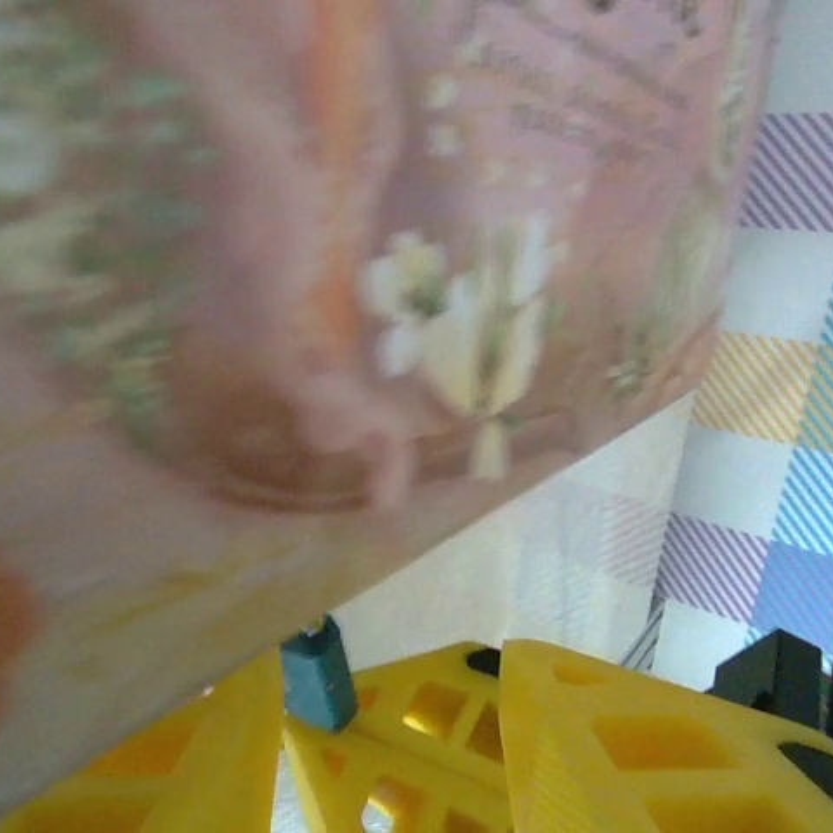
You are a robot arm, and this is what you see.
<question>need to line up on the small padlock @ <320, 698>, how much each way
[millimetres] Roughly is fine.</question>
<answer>left by 13 mm, down by 27 mm</answer>
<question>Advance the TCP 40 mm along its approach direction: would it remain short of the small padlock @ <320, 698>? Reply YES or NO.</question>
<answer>NO</answer>
